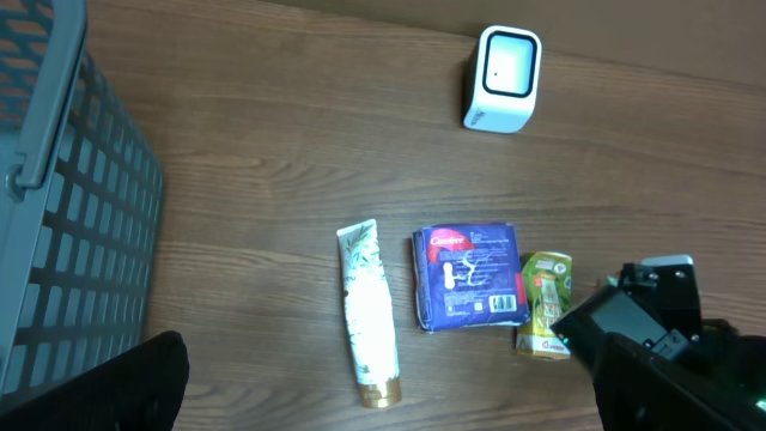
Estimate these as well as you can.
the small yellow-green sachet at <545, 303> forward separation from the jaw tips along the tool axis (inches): 12.6
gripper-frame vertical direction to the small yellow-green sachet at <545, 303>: down
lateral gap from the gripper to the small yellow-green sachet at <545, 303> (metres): right: 0.201
